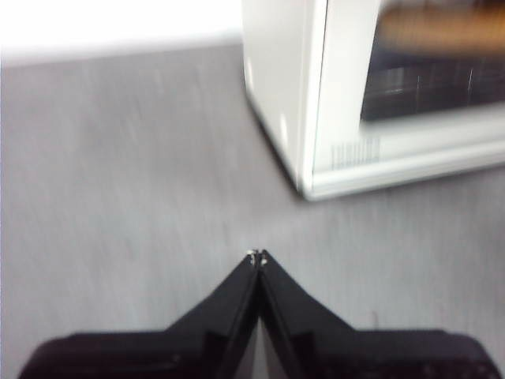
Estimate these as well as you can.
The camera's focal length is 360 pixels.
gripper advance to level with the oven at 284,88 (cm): 17.8
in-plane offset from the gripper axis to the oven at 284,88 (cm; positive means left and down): [-1.9, -4.8]
